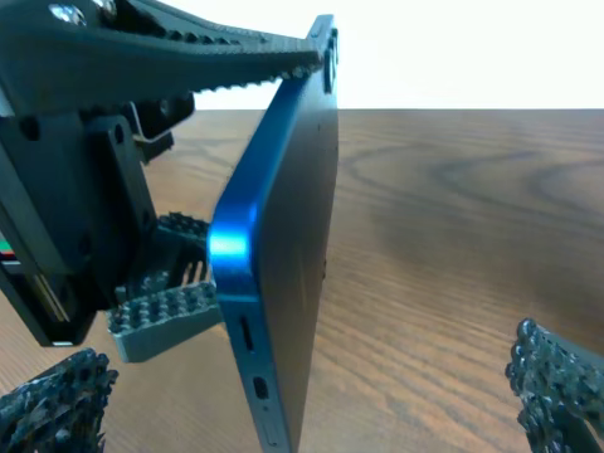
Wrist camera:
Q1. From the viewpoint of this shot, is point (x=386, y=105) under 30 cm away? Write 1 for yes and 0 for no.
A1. 0

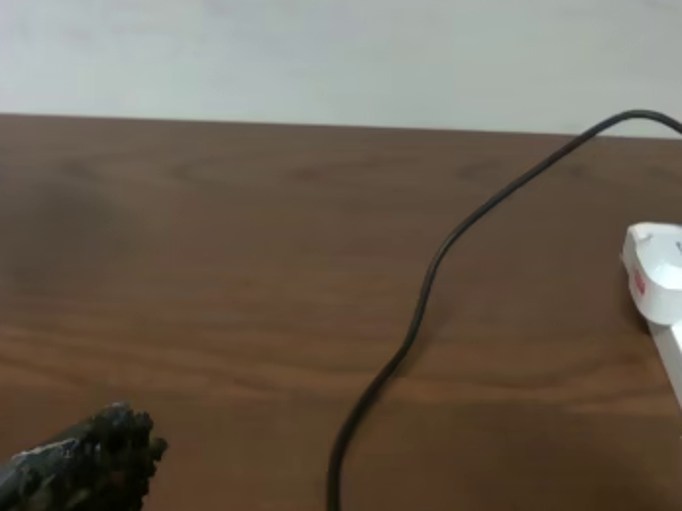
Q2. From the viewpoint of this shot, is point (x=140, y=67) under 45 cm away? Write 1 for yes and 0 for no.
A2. 0

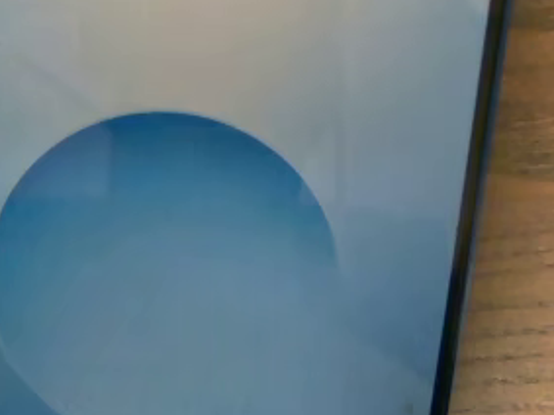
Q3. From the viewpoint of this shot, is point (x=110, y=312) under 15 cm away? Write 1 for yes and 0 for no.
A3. 1

